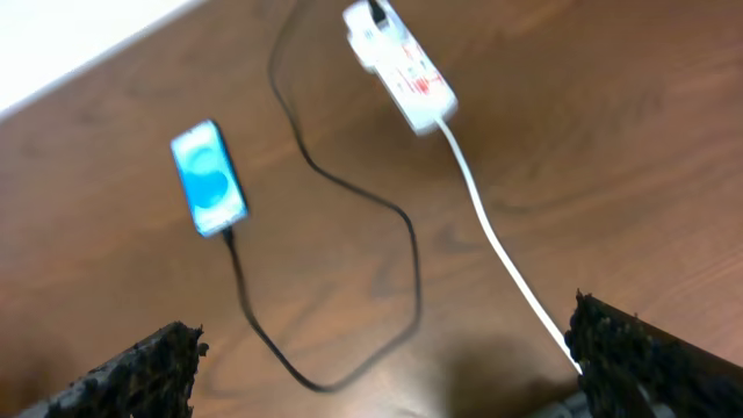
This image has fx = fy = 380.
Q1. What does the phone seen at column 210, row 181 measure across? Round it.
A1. 3 in

